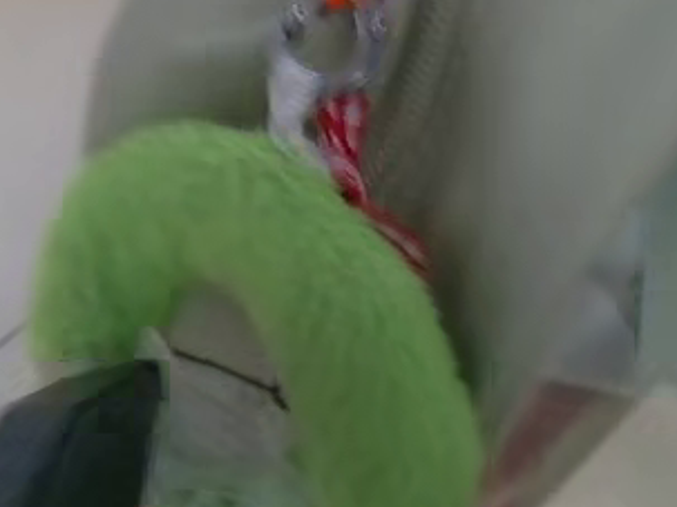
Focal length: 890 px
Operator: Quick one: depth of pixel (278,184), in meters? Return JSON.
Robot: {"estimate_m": 0.097}
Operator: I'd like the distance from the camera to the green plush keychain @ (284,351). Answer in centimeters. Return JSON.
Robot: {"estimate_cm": 9.6}
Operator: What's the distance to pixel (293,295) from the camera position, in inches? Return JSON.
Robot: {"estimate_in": 3.7}
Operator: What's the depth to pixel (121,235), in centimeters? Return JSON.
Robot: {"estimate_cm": 10.1}
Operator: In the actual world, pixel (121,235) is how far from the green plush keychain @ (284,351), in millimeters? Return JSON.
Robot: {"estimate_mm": 23}
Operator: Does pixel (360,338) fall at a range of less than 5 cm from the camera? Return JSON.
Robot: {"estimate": false}
